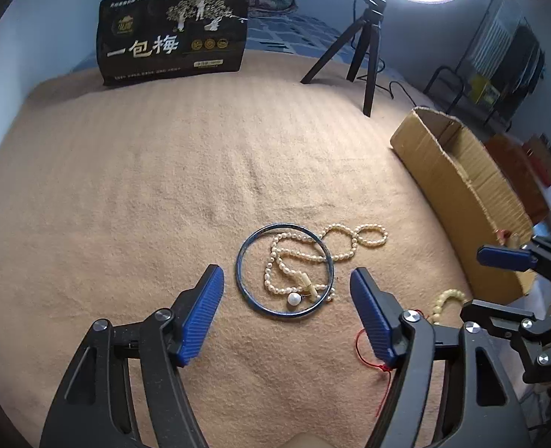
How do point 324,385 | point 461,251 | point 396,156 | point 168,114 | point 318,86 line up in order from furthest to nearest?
point 318,86 > point 396,156 > point 168,114 > point 461,251 > point 324,385

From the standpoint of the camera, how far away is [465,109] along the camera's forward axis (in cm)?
157.5

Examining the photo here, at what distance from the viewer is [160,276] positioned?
140 mm

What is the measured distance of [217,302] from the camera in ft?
0.353

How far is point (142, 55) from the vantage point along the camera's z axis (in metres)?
0.219

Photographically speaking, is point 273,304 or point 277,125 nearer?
point 273,304

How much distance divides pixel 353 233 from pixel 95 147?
27.6 centimetres

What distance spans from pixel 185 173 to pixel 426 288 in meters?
0.240

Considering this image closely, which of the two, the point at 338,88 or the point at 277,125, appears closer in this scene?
the point at 277,125

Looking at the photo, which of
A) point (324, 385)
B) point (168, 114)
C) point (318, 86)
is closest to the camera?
point (324, 385)

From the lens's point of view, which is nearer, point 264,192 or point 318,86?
point 264,192

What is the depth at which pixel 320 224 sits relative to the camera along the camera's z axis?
0.185 m

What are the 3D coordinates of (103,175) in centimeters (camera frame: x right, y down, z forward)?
(-16.3, -4.2, 16.8)

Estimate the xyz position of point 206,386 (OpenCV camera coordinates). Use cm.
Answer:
(-4.3, 10.0, 11.1)

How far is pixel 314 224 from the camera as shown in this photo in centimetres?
18.4

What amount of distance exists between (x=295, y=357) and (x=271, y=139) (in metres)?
0.202

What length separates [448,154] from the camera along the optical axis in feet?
0.970

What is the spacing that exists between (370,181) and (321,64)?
0.754 feet

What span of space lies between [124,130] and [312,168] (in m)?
0.212

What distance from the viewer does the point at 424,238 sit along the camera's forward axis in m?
0.199

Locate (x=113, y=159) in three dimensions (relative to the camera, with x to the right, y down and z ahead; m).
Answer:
(-0.162, -0.061, 0.179)

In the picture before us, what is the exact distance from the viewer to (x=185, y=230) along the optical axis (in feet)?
0.528

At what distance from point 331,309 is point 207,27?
37.9cm
